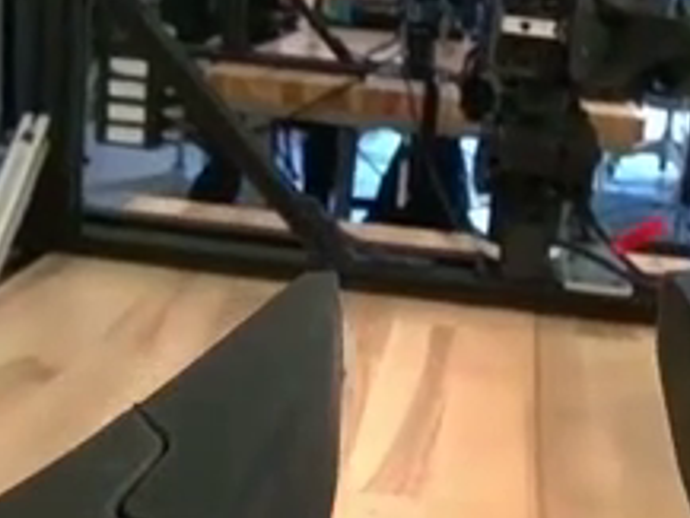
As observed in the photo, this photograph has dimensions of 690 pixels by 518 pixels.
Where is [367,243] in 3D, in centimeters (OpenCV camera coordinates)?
(1.9, -1.4, 81.9)

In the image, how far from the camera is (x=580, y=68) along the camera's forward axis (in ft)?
1.857

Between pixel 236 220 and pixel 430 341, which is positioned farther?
pixel 236 220

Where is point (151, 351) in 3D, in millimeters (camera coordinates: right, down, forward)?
(-117, 55, 655)

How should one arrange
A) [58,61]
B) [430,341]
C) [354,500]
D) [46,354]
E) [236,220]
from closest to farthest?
1. [354,500]
2. [46,354]
3. [430,341]
4. [58,61]
5. [236,220]

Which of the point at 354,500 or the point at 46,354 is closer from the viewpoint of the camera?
the point at 354,500

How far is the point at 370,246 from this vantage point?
2.717 feet

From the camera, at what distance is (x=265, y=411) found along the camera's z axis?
0.251 ft

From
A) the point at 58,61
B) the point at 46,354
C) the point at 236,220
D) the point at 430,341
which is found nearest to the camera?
the point at 46,354

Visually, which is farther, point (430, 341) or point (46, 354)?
point (430, 341)

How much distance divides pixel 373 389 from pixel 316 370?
21.40 inches

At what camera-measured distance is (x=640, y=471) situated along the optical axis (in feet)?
1.795

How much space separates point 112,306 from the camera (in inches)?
28.41

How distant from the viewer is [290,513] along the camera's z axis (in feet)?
0.269

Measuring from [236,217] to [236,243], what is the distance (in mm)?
72

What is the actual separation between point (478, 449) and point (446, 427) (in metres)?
0.028

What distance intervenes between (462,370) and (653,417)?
0.121 metres

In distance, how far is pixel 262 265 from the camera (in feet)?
2.603

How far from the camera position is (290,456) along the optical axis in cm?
8.0

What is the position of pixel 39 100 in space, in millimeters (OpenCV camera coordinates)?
(-224, -119, 775)

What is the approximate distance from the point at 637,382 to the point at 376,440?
0.634 feet

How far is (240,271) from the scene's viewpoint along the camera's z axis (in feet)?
2.616

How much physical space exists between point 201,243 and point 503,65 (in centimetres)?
31.3
